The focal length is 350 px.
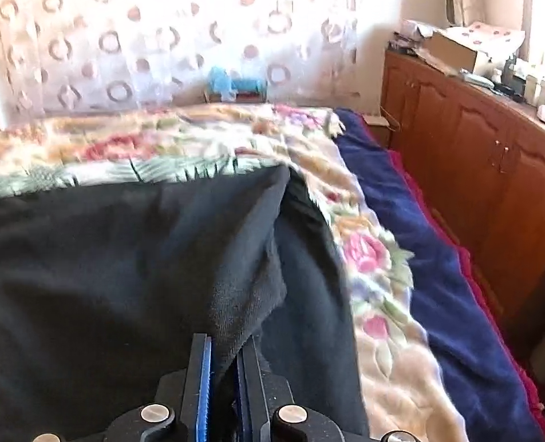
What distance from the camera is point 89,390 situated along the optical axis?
141mm

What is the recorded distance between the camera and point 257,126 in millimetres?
1183

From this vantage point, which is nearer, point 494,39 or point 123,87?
point 494,39

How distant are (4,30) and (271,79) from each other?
1684 mm

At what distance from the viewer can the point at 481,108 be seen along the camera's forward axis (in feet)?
3.853

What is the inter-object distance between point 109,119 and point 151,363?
127.6 cm

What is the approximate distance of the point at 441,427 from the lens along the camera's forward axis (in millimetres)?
390

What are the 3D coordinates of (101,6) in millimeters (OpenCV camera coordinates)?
(-893, -1229, 1552)

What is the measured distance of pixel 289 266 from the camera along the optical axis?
0.236m

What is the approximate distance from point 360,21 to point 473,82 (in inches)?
33.05

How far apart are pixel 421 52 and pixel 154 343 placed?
1.891m

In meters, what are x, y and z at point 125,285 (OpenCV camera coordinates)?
(-0.084, 0.036, 0.191)

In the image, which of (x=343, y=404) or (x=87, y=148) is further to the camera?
(x=87, y=148)

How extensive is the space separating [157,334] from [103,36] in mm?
2062

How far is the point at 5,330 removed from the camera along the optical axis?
0.159 metres

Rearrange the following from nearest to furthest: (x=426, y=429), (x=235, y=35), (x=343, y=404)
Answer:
(x=343, y=404)
(x=426, y=429)
(x=235, y=35)

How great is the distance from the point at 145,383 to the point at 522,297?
4.190 ft

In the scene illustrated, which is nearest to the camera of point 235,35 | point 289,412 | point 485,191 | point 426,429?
point 289,412

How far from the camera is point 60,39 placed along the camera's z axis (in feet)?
5.276

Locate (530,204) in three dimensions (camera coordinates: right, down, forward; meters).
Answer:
(0.872, -0.077, 0.962)

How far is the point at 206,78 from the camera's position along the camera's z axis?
6.302 feet

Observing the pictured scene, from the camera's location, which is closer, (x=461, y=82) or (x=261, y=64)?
(x=461, y=82)

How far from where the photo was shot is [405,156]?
71.16 inches
